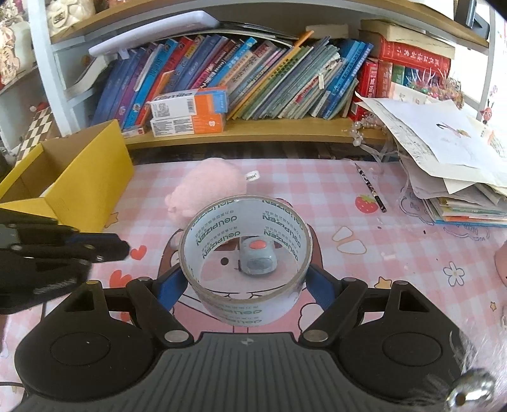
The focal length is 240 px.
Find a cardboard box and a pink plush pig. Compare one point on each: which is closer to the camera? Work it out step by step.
Cardboard box: pixel (196, 102), depth ~ 39.2 cm
Pink plush pig: pixel (215, 179), depth ~ 28.6 cm
Depths: 28.6 < 39.2
Closer: pink plush pig
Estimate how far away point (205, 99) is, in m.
0.390
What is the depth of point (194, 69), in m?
0.398
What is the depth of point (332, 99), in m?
0.431
